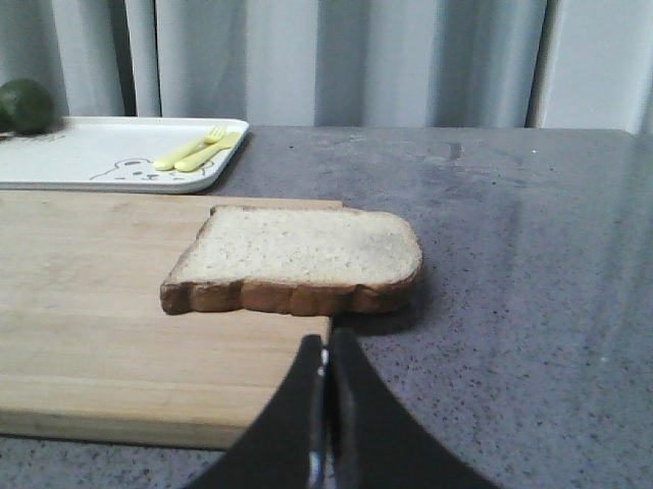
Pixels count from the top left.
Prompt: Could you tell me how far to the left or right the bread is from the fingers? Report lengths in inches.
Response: left 0.7 inches

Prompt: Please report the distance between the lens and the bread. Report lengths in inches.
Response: approximately 10.8 inches

